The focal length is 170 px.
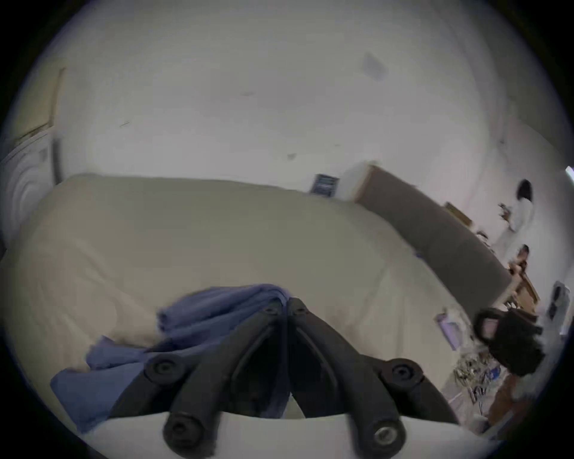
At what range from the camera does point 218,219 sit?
0.531 meters

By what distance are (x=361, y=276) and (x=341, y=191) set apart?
33.21 inches

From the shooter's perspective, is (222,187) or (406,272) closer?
(406,272)

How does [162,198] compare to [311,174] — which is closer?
[162,198]

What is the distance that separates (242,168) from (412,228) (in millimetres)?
984

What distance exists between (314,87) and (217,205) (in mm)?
804

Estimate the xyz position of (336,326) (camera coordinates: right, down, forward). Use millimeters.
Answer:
(110, 216, 330)

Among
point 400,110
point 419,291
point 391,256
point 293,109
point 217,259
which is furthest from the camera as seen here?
point 400,110

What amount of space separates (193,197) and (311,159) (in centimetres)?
70.7

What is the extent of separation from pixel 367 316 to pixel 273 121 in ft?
3.051

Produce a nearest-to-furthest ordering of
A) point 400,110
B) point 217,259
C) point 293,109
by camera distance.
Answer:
1. point 217,259
2. point 293,109
3. point 400,110

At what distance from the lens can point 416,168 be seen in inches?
49.46

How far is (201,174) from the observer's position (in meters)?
0.800

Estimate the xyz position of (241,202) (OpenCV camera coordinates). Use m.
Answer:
(-0.191, -0.116, 0.681)

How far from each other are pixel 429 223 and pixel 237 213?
916 mm

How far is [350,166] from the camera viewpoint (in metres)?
1.084

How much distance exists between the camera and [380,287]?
1.536 ft

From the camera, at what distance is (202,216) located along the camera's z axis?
0.519 metres

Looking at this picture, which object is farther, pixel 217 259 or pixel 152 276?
pixel 217 259

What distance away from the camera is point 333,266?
1.639ft

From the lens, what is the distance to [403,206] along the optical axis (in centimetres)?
82.3

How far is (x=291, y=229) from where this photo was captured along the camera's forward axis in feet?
2.010

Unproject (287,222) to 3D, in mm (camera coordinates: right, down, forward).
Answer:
(2, -31, 650)
